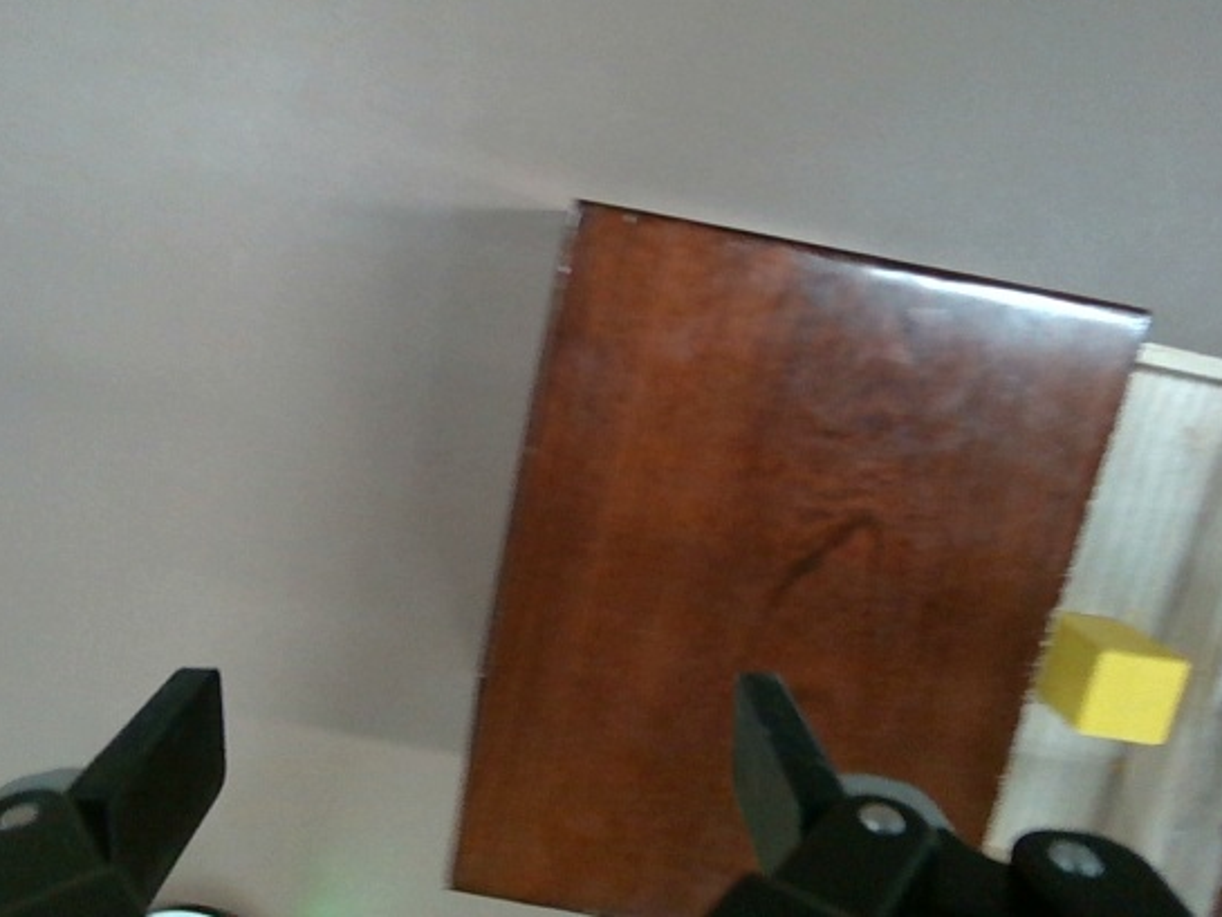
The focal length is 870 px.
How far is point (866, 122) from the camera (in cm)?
57.4
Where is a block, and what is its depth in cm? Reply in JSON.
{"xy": [1117, 680], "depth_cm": 45.2}
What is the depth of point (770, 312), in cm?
38.4
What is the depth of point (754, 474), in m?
0.40
